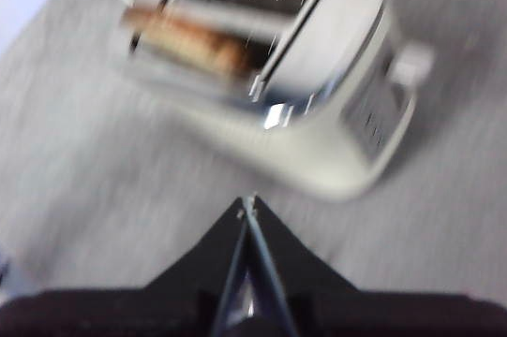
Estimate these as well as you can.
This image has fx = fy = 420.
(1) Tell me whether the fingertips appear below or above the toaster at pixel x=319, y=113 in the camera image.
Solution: Below.
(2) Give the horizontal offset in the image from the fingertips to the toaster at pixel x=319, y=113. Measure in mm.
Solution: Right: 45mm.
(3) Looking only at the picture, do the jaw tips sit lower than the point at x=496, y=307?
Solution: No.
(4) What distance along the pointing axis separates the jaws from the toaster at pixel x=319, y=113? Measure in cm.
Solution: 15.5cm.
